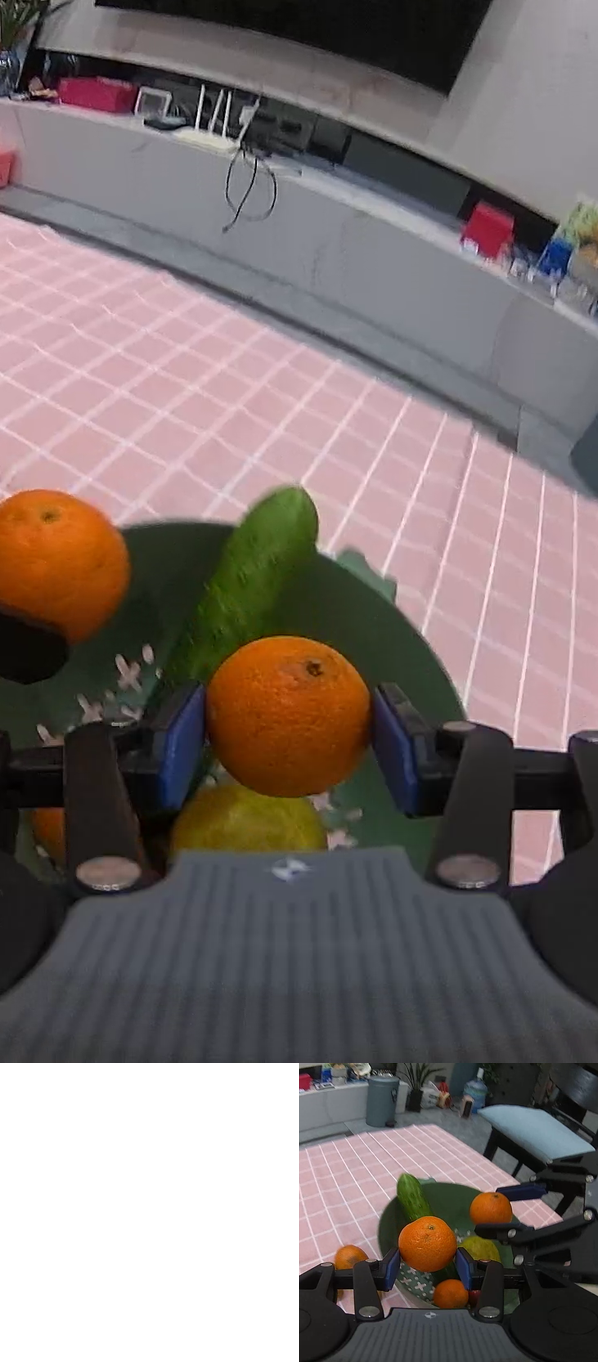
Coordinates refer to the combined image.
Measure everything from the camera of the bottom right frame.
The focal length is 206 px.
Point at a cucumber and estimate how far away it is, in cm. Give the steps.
Location: (413, 1198)
Edge pixels: (400, 1202), (422, 1192)
Apparent size = sqrt((422 - 400)^2 + (1202 - 1192)^2) = 24 px
Physical size: about 2.9 cm
Distance = focal length * physical size / apparent size = 206 * 2.9 / 24 = 24.9 cm
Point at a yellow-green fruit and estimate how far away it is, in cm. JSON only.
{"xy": [481, 1248], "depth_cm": 24.3}
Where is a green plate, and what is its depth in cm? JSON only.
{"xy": [385, 1223], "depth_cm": 23.1}
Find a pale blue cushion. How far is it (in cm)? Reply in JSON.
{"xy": [536, 1130], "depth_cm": 57.5}
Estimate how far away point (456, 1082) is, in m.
2.203
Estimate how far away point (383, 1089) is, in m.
1.288
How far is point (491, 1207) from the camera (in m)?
0.184
